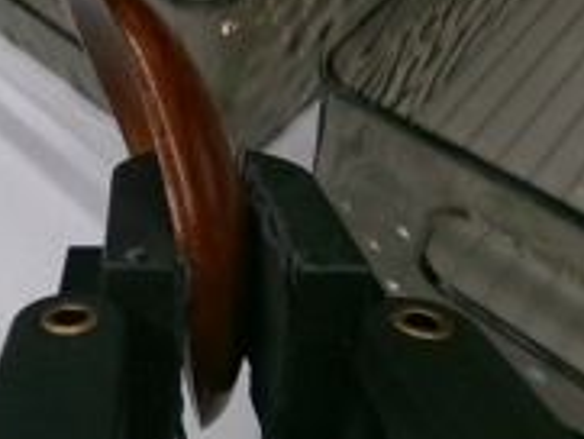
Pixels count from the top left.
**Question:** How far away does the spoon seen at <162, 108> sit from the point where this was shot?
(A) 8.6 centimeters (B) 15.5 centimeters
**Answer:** A

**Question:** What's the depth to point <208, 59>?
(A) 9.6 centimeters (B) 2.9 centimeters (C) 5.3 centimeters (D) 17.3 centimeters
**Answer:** D

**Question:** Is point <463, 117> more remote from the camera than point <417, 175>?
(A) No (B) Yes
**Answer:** B

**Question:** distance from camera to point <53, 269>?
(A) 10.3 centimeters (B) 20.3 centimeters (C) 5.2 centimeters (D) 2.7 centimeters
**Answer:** B

